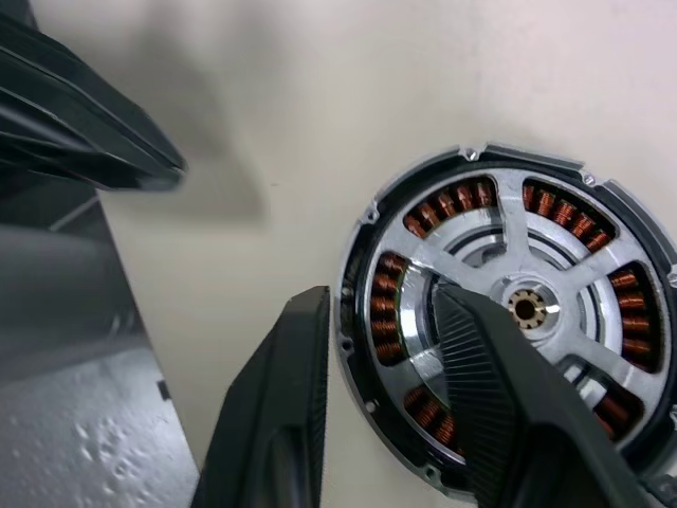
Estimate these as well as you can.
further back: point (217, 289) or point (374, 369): Point (217, 289)
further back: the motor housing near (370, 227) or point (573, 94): Point (573, 94)
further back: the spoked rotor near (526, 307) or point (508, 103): Point (508, 103)
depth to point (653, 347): 10.9 centimeters
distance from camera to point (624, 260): 11.2 centimeters
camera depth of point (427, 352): 11.0 centimeters
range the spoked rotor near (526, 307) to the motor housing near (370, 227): 4.5 centimeters
